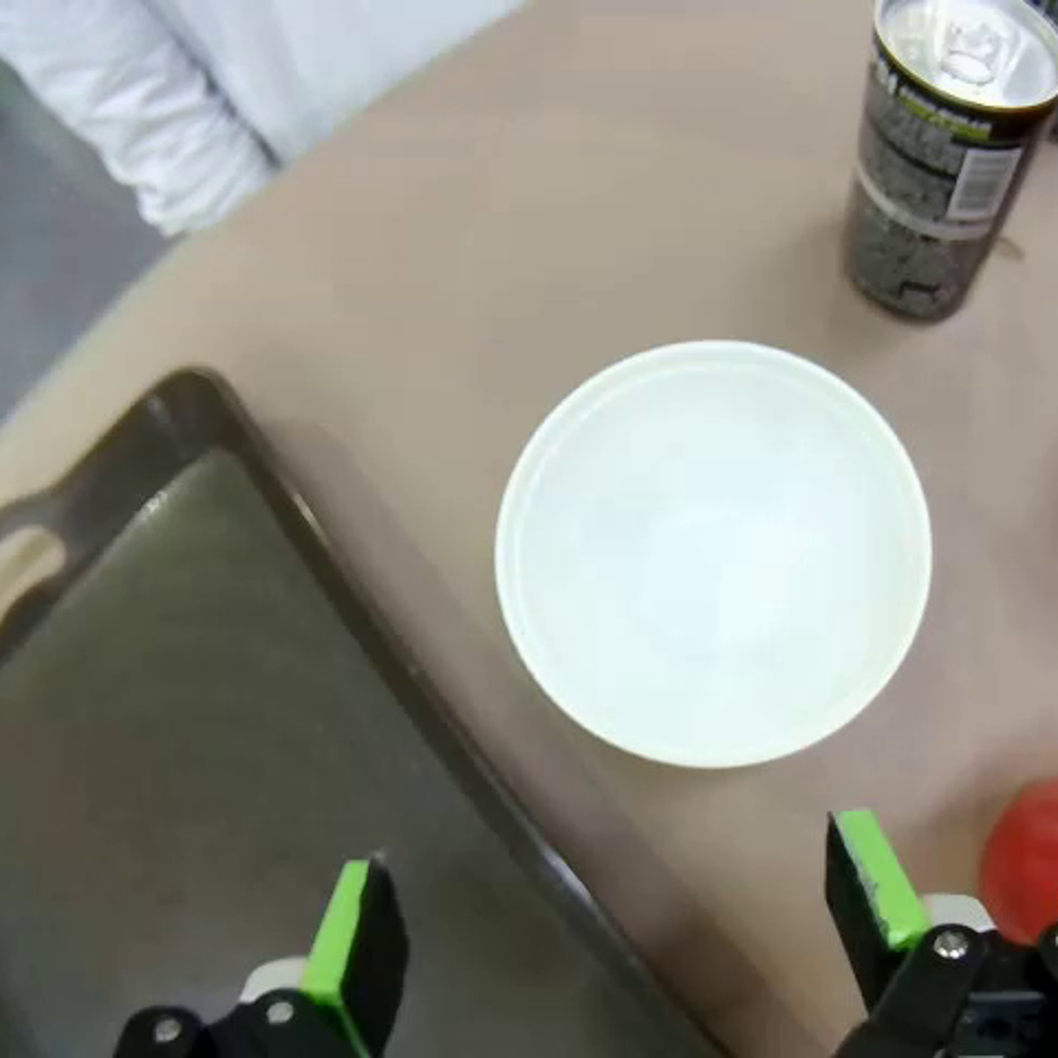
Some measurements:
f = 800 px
**Sorting the image centre and the white bowl at pixel <715, 541> by x descending, which comes first, the centre or the object?**
the object

**Hit the tray at pixel <126, 803> sideways toward the farthest side edge of the frame. Which way is that, left or right?**
right

